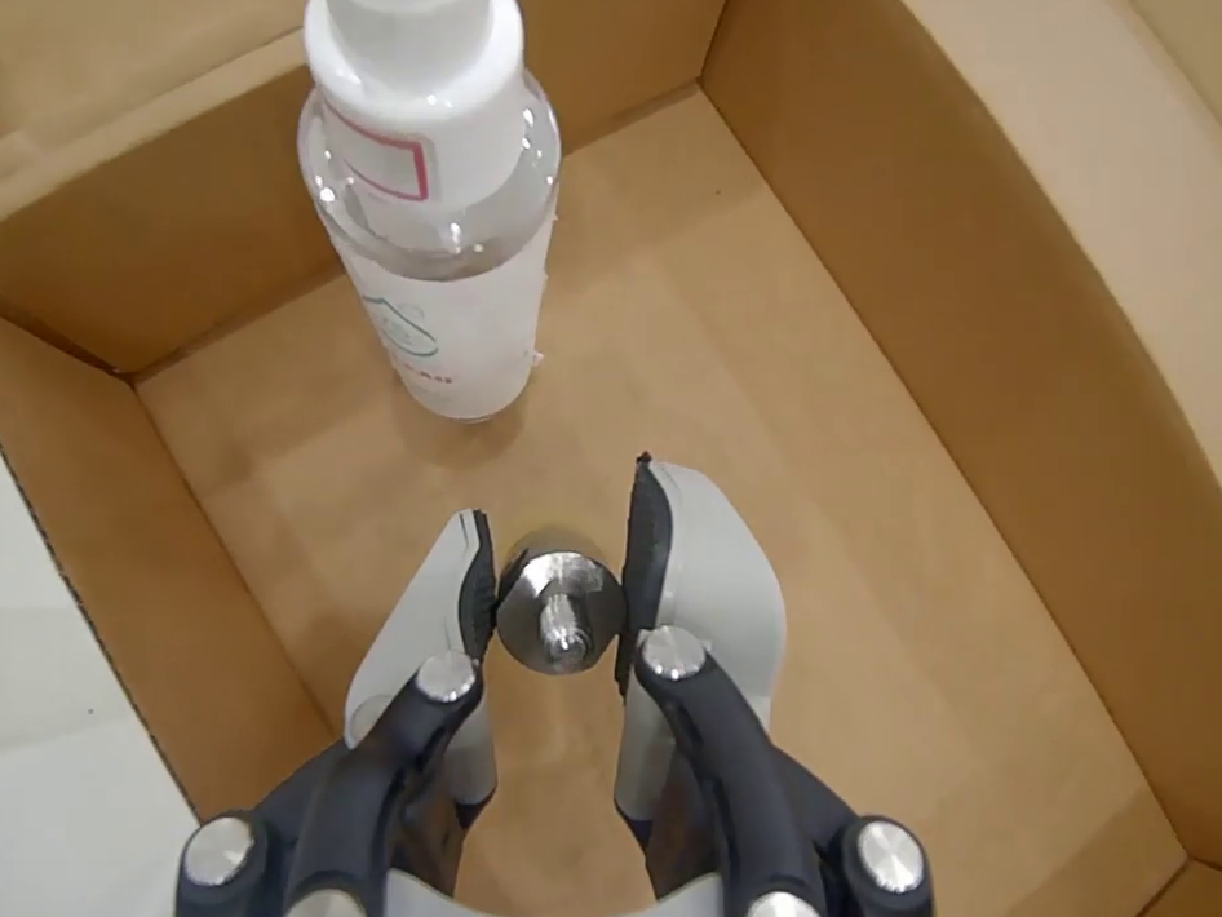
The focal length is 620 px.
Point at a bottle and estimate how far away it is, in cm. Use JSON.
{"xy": [438, 180], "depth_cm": 8.2}
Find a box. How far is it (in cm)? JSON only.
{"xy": [1068, 308], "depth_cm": 14.2}
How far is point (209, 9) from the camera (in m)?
0.189
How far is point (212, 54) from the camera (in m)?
0.122
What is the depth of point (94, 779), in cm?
16.3
